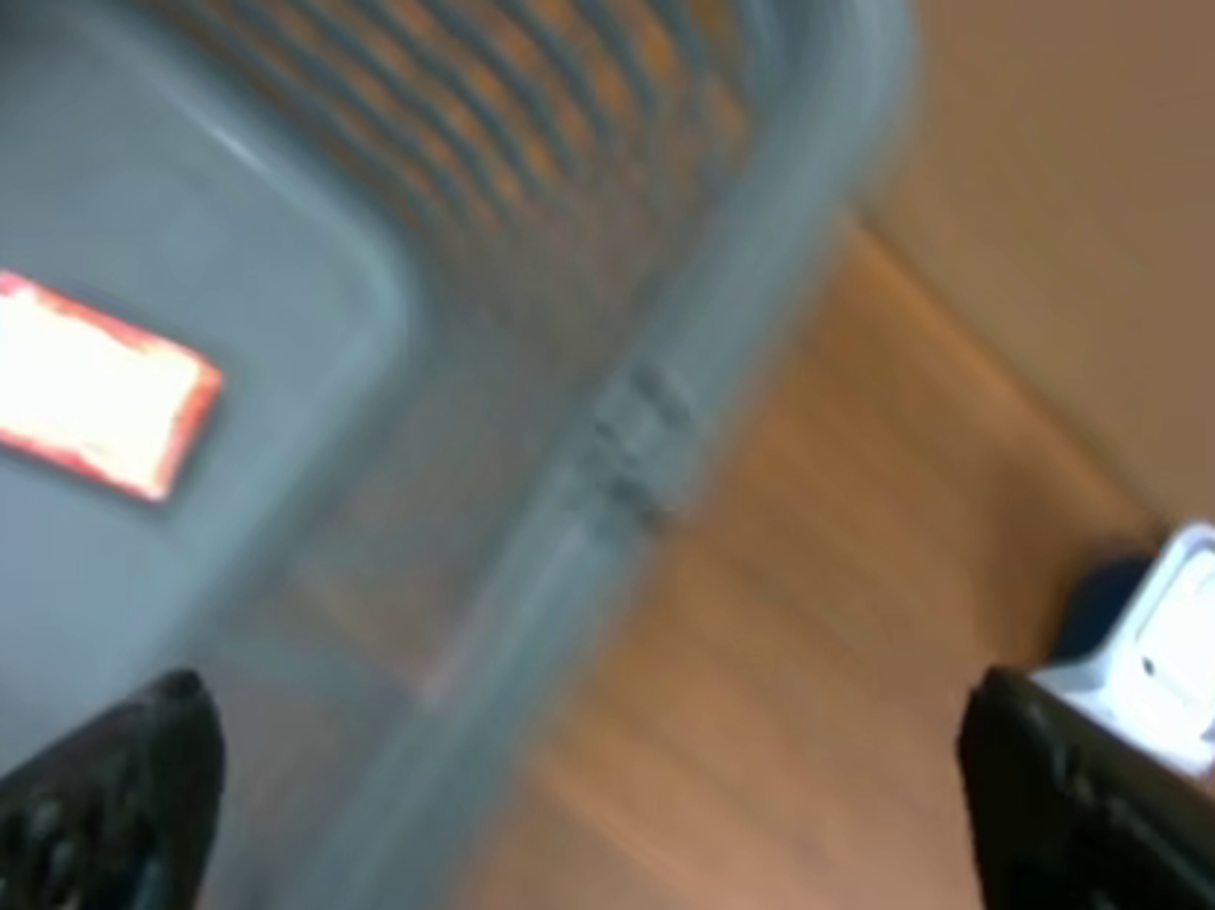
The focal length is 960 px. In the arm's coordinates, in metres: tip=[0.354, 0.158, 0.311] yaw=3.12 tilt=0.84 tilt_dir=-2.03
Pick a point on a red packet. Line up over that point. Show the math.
Red packet: at (57, 380)
Going straight down, the gripper lands at: (247, 671)
Gap right in the image ≈ -0.078 m
Gap up in the image ≈ 0.102 m
Image right, in the arm's axes = (cos(yaw), sin(yaw)) = (cos(3.12), sin(3.12)) = (-1.000, 0.022)
Image up, in the arm's axes = (-sin(yaw), cos(yaw)) = (-0.022, -1.000)
Move = gap right · image right + gap up · image up = -0.078 · (-1.000, 0.022) + 0.102 · (-0.022, -1.000) = (0.076, -0.104) m
New position = tip + move = (0.354, 0.158) + (0.076, -0.104) = (0.430, 0.054) m
Distance to move = √(0.076² + (-0.104)²) = 0.129 m
Lined up before the move (within 0.02 m)? 0.129 ≥ 0.02, so no
